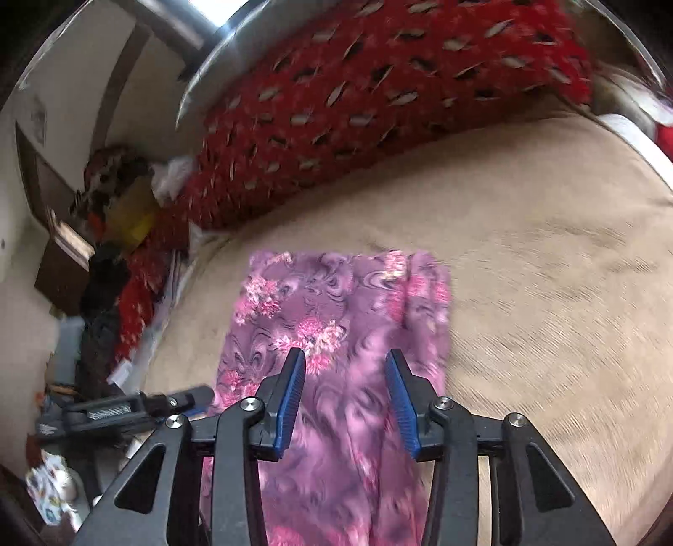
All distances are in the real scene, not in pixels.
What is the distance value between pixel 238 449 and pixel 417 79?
1.440 feet

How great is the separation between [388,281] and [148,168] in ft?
3.713

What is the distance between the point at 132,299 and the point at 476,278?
105.3cm

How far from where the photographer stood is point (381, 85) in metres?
0.300

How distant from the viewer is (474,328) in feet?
0.518

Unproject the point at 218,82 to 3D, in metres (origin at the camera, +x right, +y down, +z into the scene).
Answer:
(-0.214, -0.361, 0.306)

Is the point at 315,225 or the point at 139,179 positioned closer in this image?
the point at 315,225

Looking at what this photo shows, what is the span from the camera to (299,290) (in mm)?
225

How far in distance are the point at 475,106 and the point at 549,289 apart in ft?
1.057

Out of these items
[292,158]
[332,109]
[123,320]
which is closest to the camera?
[332,109]

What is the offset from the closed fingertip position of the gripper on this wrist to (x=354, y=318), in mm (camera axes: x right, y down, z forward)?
(8, -15, 49)

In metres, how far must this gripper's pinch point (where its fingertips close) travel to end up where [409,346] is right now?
0.050

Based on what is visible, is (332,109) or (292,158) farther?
(292,158)

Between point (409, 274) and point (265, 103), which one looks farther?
point (265, 103)

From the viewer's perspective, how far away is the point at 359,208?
1.062ft

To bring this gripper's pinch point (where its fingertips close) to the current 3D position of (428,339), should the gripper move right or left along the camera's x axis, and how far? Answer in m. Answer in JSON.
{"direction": "right", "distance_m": 0.053}

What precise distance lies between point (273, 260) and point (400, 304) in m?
0.150

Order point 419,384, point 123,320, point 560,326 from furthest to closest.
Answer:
1. point 123,320
2. point 560,326
3. point 419,384

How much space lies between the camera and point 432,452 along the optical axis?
62 mm

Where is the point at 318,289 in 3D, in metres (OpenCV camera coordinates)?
(-0.019, 0.002, 0.215)

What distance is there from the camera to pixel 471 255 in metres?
0.190

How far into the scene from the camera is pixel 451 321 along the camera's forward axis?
0.563 ft

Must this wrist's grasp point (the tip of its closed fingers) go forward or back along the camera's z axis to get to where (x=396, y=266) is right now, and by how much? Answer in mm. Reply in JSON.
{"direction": "forward", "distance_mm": 56}

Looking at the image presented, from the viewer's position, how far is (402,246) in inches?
9.43

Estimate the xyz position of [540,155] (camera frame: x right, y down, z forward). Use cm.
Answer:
(21.8, -14.4, 18.9)

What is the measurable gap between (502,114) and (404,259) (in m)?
0.335

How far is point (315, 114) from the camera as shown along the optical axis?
36.3 centimetres
